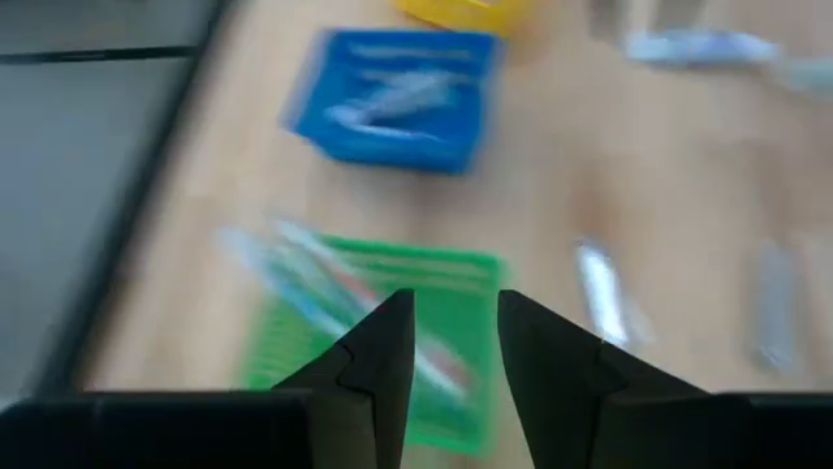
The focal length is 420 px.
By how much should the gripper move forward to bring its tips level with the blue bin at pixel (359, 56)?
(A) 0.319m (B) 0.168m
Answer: A
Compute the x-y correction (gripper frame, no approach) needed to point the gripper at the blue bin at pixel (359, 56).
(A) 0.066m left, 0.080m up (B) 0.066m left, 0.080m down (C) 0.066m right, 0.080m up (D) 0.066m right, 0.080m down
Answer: A
